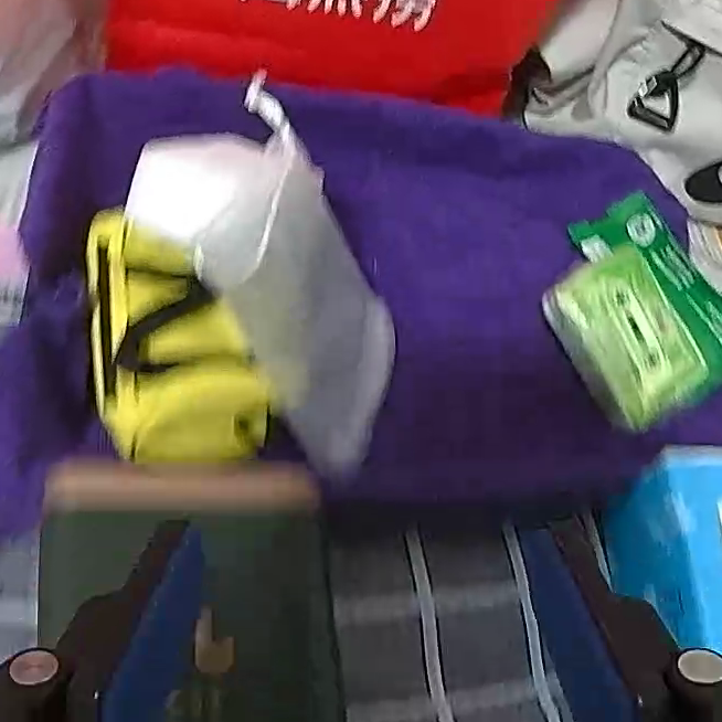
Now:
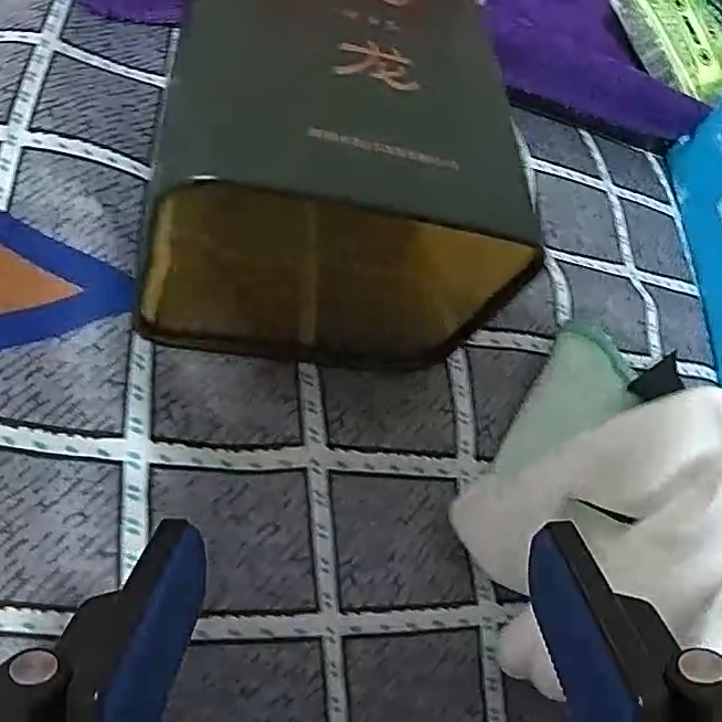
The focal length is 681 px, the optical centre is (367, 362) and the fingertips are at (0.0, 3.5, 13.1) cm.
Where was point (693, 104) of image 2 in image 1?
[632, 446]
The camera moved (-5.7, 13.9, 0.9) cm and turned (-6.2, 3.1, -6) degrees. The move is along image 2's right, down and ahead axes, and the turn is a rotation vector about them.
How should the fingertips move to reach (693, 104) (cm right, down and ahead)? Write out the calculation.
In image 1: (632, 446)
Lens distortion: too large to triangulate
Depth by eye ≈ 25.8 cm
Right of the camera ≈ 14.3 cm
Down from the camera ≈ -11.3 cm
From the fingertips = (right, down, depth) − fingertips = (14.3, -11.3, 25.8) − (0.0, 3.5, 13.1) = (14.3, -14.8, 12.7) cm
Between the fingers? no
